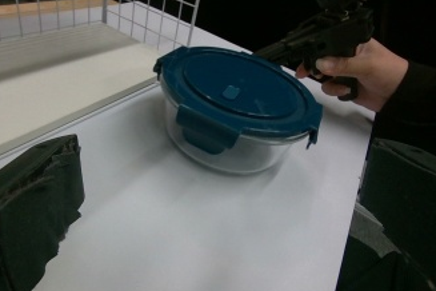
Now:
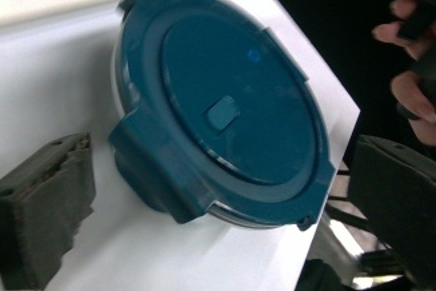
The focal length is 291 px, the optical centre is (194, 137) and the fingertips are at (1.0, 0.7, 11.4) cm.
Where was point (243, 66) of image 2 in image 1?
[233, 70]
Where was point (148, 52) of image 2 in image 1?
[179, 79]
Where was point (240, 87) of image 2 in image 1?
[236, 79]
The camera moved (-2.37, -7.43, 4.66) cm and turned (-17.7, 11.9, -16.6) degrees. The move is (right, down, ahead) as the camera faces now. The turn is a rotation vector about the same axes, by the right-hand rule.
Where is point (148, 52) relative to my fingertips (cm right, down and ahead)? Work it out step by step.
Match in image 1: (179, 79)
Lens distortion: small
Corrected for the turn = (179, 79) rotated by (17.7, -11.9, 16.6) degrees = (146, -38)
Shift in y = -38 − 52 = -90 px
Pixels from centre = -38 − 137 = -175 px
Depth = (focal length × move down − pixels from centre × move ahead) / shift = (291 × (-7.43) − (-175) × 4.66) / (-90) = (-2162.13 − (-815.5)) / (-90) = -1346.63 / (-90) = 15.0 cm
Right of the camera = (x − centre x) × depth / focal length = (148 − 194) × 15.0 / 291 = -2.4 cm
Down from the camera = (y − centre y) × depth / focal length = (52 − 137) × 15.0 / 291 = -4.4 cm
Offset = (right, down, depth) − fingertips = (-2.4, -4.4, 15.0) − (1.0, 0.7, 11.4) = (-3.4, -5.1, 3.6) cm
Between the fingers? no
